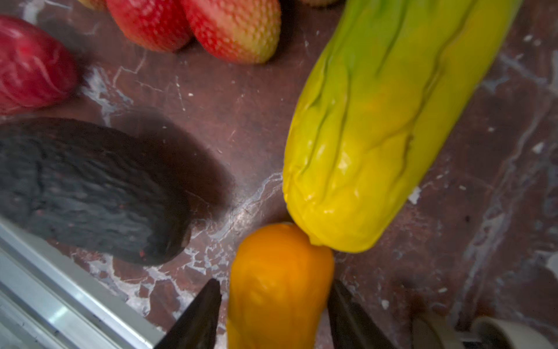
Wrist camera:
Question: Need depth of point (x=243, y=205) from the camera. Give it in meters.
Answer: About 0.110 meters from the camera.

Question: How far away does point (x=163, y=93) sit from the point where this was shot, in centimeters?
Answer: 11.2 centimeters from the camera.

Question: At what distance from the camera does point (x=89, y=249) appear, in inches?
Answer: Somewhere near 3.1 inches.

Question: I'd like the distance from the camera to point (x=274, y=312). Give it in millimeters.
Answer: It's roughly 71 millimeters from the lens.

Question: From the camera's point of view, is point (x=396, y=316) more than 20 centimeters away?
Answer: No.

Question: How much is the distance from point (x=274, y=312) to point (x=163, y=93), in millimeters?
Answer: Approximately 117 millimeters.

